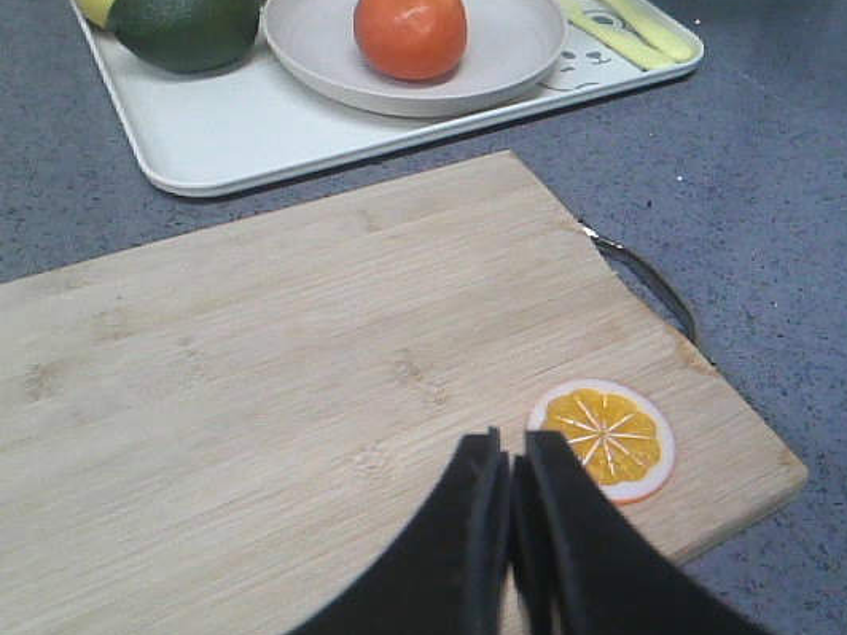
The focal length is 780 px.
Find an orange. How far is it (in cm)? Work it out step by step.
Location: (616, 432)
Edges: (556, 385), (665, 481)
Apparent span = sqrt((665 - 556)**2 + (481 - 385)**2) = 145 px
Physical span ~ 5.8 cm
Distance = focal length * physical span / apparent span = 780 * 5.8 / 145 = 31.2 cm
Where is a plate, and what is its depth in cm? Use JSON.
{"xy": [515, 19], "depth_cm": 57.4}
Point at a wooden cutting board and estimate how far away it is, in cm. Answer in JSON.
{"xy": [239, 400], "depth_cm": 31.2}
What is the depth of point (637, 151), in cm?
48.2
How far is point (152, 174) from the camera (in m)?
0.408
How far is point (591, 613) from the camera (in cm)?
7.1
